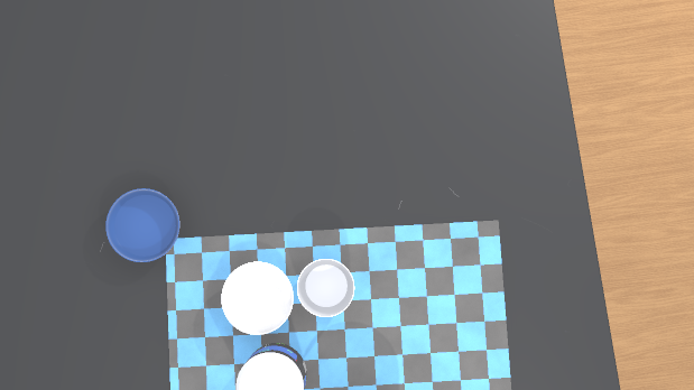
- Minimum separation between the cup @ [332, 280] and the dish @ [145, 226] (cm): 15.7
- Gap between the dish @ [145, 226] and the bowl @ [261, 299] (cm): 7.7
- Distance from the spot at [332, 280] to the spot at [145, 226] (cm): 23.8
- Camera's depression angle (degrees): 87
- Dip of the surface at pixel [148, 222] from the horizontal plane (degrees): 0
